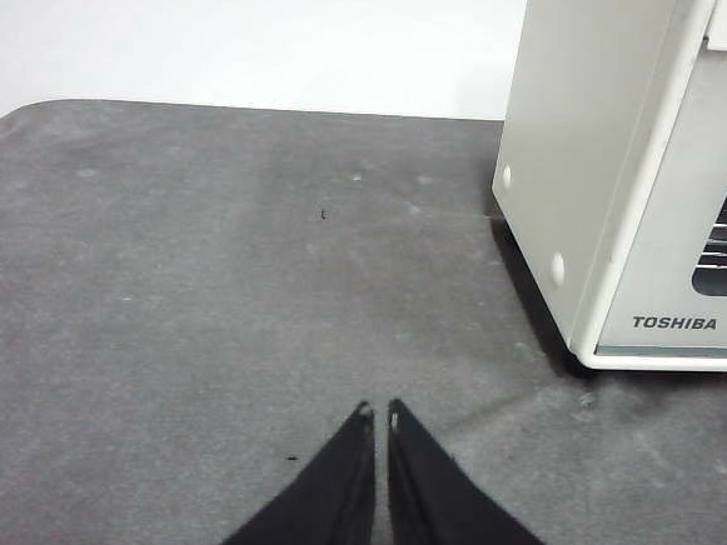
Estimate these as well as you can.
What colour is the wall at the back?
The wall at the back is white.

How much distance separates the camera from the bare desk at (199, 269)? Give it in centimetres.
38.7cm.

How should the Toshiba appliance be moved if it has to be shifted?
Unplug it if it is connected, then support it firmly from both sides rather than pulling on its front.

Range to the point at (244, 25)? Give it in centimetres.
64.8cm.

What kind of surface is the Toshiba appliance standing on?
A dark grey, worn-looking tabletop

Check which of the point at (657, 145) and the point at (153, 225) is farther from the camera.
The point at (153, 225).

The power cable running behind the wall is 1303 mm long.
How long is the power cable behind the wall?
The power cable behind the wall is 1303 mm long.

